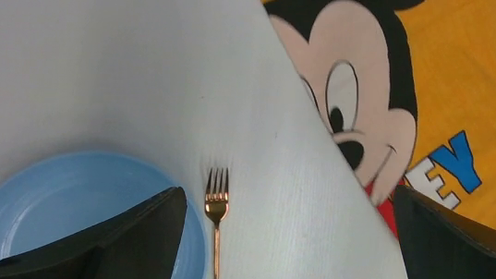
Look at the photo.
Find the plate. Give the pixel, then the depth in inches. Don't guess: give "skip" if it isn't shown.

(68,222), 12.8 inches

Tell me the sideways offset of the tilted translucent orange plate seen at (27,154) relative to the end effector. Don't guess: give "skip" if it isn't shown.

skip

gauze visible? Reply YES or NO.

NO.

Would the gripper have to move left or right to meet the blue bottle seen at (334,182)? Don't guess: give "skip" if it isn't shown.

skip

